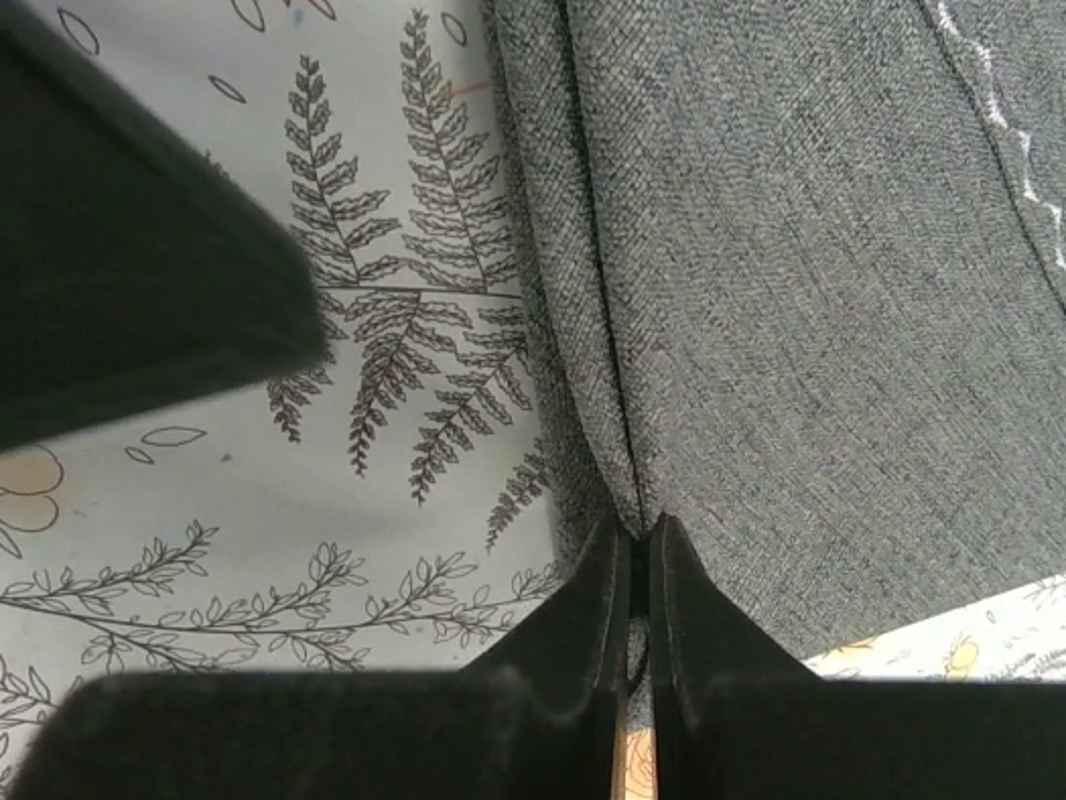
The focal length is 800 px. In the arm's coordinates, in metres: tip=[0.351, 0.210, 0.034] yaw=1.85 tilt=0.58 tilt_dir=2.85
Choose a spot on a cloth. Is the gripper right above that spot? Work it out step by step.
Cloth: pixel (908, 240)
Spot straight below the gripper: (614, 494)
Error right in the image: about 0.061 m
Error up in the image: about 0.049 m
Image right, in the arm's axes = (cos(yaw), sin(yaw)) = (cos(1.85), sin(1.85)) = (-0.276, 0.961)
Image up, in the arm's axes = (-sin(yaw), cos(yaw)) = (-0.961, -0.276)
Move = error right * image right + error up * image up = 0.061 * (-0.276, 0.961) + 0.049 * (-0.961, -0.276) = (-0.064, 0.045) m
Target = tip + move = (0.351, 0.210) + (-0.064, 0.045) = (0.287, 0.255) m
Length of the move = sqrt((-0.064)^2 + 0.045^2) = 0.078 m
Lined up (within 0.02 m)? 0.078 >= 0.02, so no
